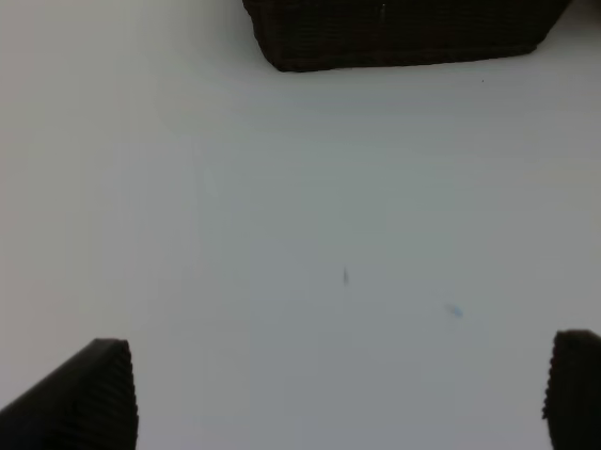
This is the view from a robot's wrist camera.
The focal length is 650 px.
[INFO] remaining TCP advance to the dark basket at (x=404, y=18): 402 mm.
[INFO] lateral correction for the dark basket at (x=404, y=18): Right.
